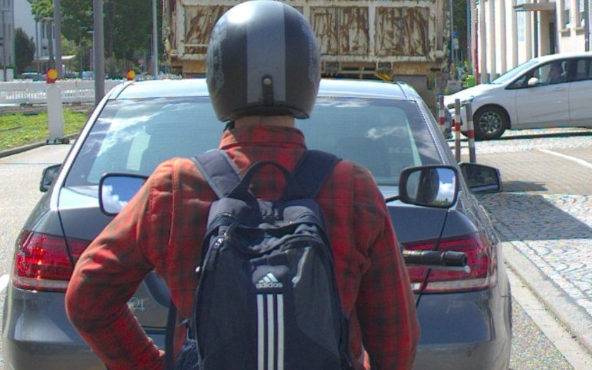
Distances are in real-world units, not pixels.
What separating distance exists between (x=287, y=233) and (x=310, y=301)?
0.23 meters

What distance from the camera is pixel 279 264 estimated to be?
15.4 feet

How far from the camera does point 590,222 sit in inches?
872

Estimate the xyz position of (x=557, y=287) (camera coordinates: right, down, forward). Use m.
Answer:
(1.76, 0.69, 16.23)

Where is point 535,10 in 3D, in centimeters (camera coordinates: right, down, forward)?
(676, -490, 6781)

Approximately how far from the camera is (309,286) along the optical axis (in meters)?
4.60

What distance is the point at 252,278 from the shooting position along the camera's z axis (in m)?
4.65

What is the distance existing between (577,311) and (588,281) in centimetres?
171

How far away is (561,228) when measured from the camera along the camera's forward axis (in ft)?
70.6

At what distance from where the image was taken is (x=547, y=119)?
46110 mm

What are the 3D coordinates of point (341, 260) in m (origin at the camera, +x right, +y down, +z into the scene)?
(0.09, 0.15, 4.85)

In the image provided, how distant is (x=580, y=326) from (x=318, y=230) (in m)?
9.71

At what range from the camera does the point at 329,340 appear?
4599 mm

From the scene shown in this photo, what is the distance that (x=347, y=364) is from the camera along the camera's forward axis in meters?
4.61

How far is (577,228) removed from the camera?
21416mm
